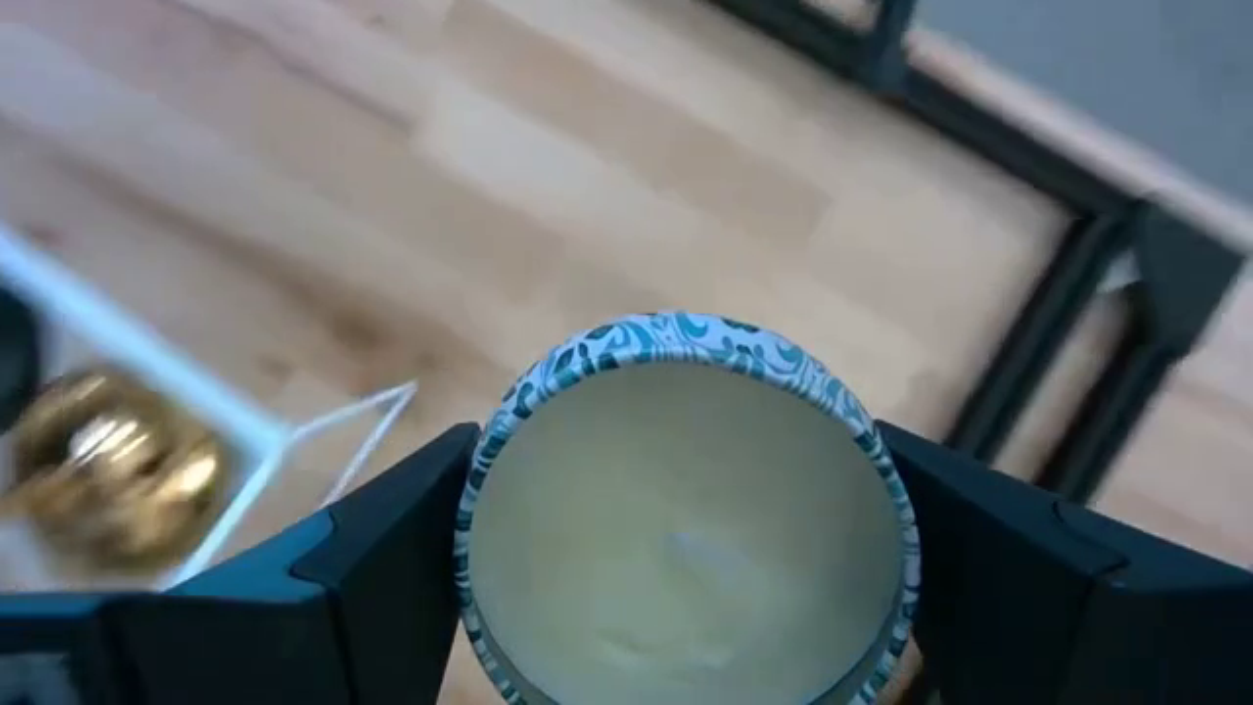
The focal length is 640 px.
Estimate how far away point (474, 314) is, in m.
0.341
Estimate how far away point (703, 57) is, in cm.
33.2
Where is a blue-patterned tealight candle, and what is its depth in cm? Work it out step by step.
Pixel: (688, 519)
Edge pixels: (459, 509), (911, 509)
Apparent size = 911 - 459 = 452 px
True size ~ 5.8 cm
Distance from the camera = focal length * true size / apparent size = 640 * 5.8 / 452 = 8.2 cm
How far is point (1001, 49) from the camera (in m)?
0.330
